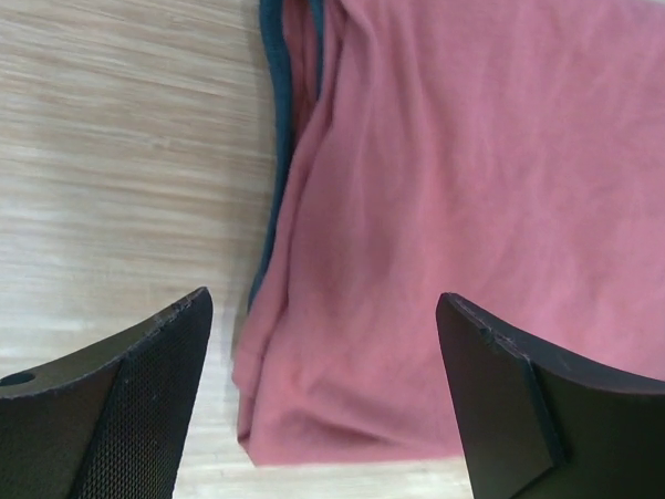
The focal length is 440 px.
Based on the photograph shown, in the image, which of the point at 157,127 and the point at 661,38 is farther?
the point at 661,38

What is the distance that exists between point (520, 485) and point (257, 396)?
0.425ft

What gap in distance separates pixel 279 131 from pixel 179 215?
0.179ft

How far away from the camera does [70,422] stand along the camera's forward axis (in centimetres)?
6.9

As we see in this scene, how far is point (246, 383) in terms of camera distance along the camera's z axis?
0.640 feet

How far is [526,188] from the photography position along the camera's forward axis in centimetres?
21.5

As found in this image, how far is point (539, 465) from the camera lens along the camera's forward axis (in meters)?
0.080

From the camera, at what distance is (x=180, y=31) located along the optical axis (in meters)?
0.167

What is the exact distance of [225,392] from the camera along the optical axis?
20.4 centimetres

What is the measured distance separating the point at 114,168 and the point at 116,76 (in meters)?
0.035

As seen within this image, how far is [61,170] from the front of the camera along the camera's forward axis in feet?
0.549

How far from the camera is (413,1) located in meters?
0.187

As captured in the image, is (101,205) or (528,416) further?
(101,205)

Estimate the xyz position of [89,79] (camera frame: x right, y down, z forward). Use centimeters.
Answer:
(-9.2, -6.4, 16.3)

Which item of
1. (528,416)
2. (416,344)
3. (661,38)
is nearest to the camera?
(528,416)

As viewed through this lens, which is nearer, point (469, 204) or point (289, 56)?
point (289, 56)

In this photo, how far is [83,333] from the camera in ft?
0.597

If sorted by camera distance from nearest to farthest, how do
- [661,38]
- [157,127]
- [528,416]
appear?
[528,416] < [157,127] < [661,38]

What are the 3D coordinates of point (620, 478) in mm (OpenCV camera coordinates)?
(41, 33, 61)

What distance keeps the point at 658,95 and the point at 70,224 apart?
0.973 ft

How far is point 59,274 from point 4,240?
23 mm

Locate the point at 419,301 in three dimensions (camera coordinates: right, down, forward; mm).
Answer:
(40, 24, 199)

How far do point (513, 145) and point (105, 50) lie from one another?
0.603 ft
